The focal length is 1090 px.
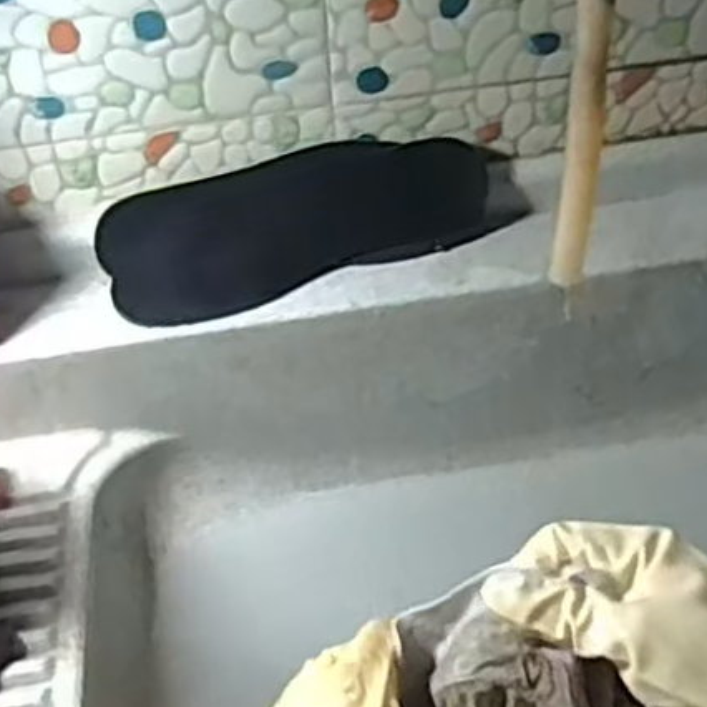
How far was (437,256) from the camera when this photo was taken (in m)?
0.67

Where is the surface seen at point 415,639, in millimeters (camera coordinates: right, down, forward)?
(28, 128, 497)

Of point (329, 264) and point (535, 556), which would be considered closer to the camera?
point (535, 556)

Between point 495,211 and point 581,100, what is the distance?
0.14m

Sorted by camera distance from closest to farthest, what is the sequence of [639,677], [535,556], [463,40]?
[639,677], [535,556], [463,40]

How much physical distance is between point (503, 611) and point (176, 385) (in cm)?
28.2

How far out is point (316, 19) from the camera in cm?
61.0

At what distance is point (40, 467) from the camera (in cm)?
65.8

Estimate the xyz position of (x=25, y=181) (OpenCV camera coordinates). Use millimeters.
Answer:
(-201, -105, 655)

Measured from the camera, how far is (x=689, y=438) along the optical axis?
0.76m

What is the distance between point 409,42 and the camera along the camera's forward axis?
632 millimetres

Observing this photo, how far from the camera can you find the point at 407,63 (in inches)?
25.28

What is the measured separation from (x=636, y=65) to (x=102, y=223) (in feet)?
1.13

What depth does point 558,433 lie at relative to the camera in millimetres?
739

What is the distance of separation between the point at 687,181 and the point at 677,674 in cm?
37.7

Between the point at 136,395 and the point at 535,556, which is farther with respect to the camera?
the point at 136,395

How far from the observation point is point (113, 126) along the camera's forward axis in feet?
2.09

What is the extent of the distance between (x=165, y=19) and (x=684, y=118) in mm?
337

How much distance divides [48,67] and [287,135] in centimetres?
14.8

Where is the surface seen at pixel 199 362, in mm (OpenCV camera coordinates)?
(-93, 5, 656)

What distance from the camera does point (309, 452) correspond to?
0.72m

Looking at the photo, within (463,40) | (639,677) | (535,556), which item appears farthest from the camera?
(463,40)

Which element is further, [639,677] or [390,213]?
[390,213]
